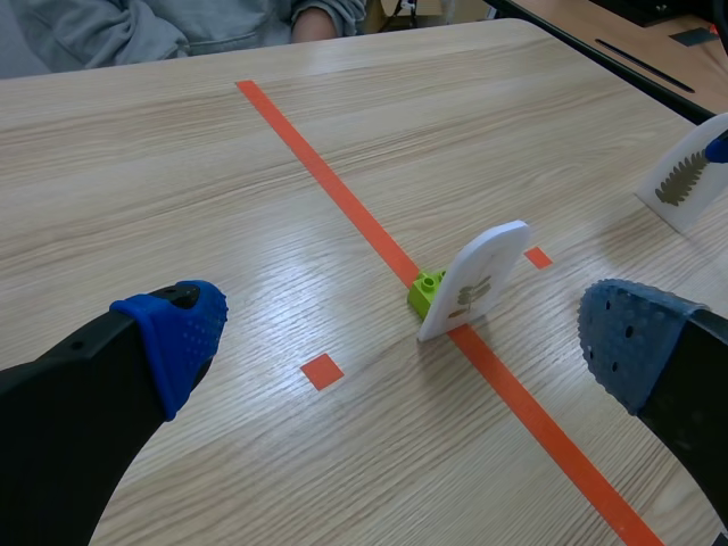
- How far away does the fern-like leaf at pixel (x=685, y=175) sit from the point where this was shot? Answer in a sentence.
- The distance from the camera to the fern-like leaf at pixel (x=685, y=175) is 41.5 cm.
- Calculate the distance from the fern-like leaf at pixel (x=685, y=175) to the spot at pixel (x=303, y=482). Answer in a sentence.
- The 3D distance between the fern-like leaf at pixel (x=685, y=175) and the spot at pixel (x=303, y=482) comes to 43.0 cm.
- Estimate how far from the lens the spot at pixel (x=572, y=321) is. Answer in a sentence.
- The depth of the spot at pixel (x=572, y=321) is 34.2 cm.
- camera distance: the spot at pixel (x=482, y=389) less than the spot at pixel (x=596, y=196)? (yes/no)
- Yes.
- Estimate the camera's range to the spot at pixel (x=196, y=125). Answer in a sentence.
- The photo places the spot at pixel (x=196, y=125) at a depth of 40.6 cm.
